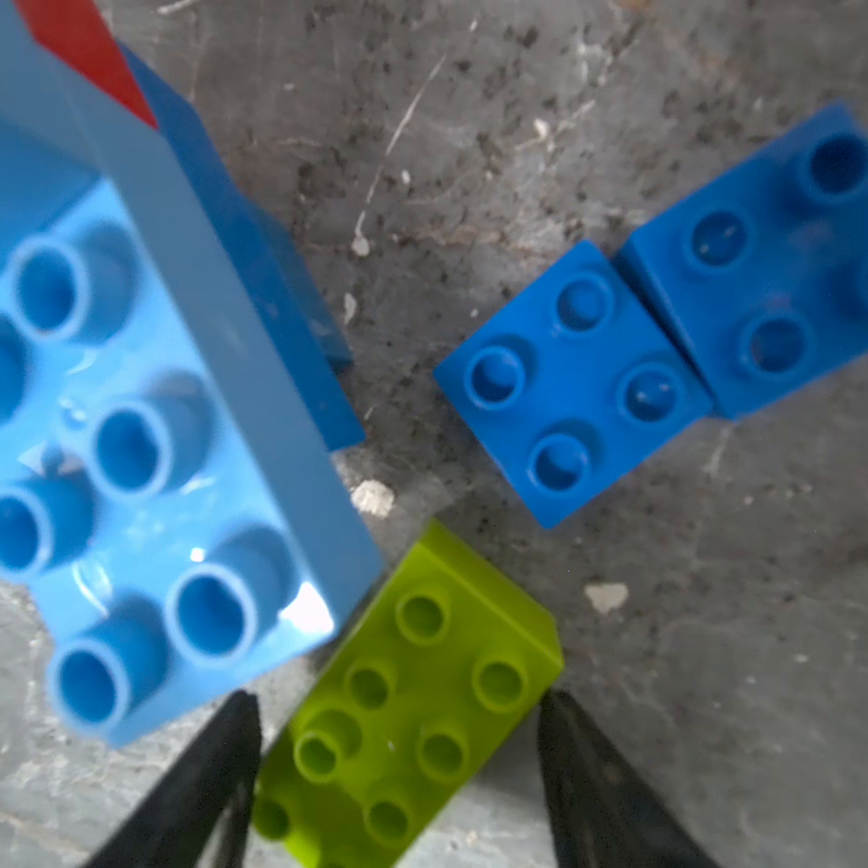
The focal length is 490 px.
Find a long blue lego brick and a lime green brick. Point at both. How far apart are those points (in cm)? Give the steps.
Long blue lego brick: at (782, 273), depth: about 7.0 cm
Lime green brick: at (449, 661), depth: about 8.3 cm
Offset in the image plane: about 7.4 cm
Depth offset = 8.3 - 7.0 = 1.3 cm
Straight-line distance = sqrt(offset in the image plane^2 + depth offset^2) = sqrt(7.4^2 + 1.3^2) = 7.5 cm
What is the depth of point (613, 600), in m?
0.097
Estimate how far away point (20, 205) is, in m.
0.046
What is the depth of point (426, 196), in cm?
9.8
